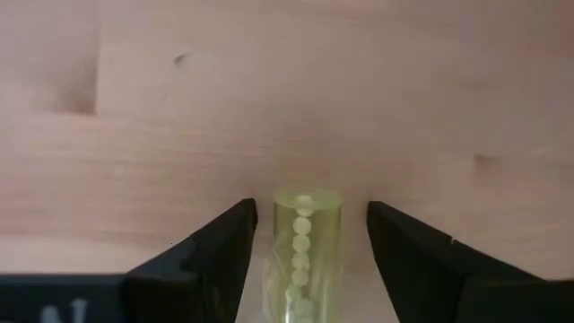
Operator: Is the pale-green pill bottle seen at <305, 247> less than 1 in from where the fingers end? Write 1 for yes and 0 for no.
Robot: 1
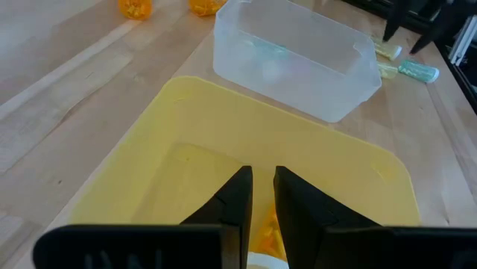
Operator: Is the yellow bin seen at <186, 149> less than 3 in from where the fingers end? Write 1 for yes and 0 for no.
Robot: 0
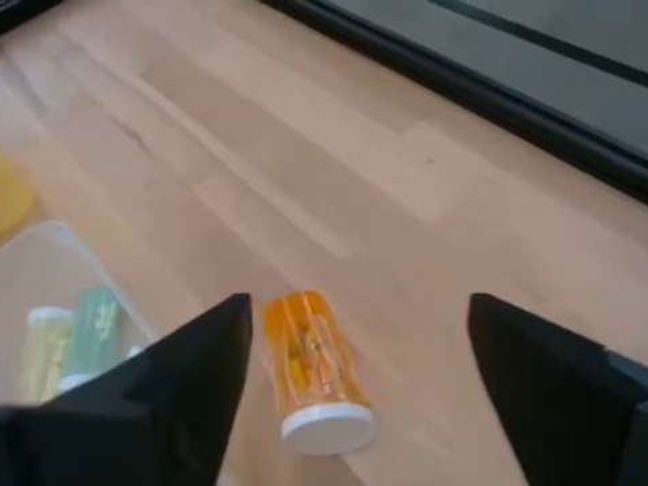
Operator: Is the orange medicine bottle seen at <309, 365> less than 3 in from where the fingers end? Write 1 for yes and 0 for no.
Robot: 0
